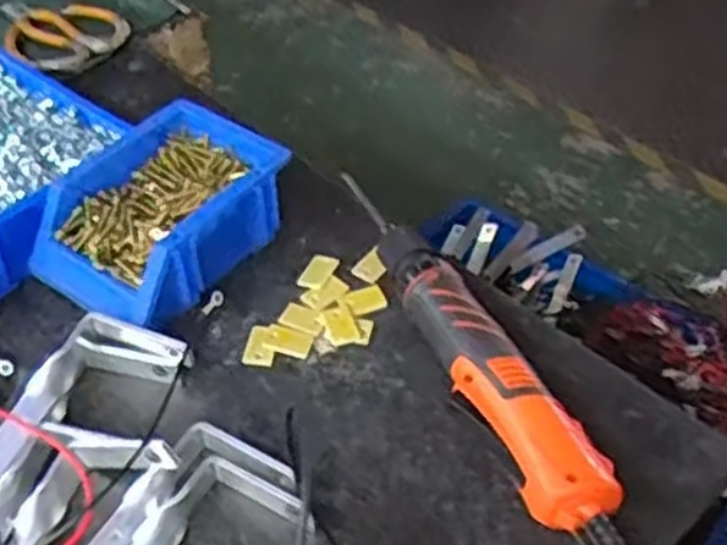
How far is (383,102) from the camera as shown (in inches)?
82.71

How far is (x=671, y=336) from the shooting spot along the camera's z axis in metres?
1.20

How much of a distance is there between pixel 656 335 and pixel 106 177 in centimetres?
81.2

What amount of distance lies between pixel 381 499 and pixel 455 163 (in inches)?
59.22

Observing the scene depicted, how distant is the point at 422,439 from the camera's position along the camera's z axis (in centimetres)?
53.6

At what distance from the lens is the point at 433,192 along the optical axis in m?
2.01

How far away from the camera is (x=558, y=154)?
1974 millimetres

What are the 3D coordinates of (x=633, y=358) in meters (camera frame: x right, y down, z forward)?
(0.343, 0.109, 1.177)

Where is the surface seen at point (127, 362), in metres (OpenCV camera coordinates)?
(-0.145, 0.055, 0.569)

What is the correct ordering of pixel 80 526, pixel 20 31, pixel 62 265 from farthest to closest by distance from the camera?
pixel 20 31, pixel 62 265, pixel 80 526

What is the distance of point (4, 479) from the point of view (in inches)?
19.74

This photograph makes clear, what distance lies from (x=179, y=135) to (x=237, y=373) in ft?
0.60

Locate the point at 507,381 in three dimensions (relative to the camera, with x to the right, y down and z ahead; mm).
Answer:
(80, 61, 517)

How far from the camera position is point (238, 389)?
0.56 metres

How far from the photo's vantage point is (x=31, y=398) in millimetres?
524

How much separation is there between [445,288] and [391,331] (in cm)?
5.0

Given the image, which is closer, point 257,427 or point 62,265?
point 257,427

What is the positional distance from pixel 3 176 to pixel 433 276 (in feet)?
0.99

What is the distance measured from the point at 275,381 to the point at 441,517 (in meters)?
0.13

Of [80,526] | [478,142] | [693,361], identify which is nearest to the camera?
[80,526]

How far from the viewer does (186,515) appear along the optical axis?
49.8 cm

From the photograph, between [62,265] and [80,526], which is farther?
[62,265]
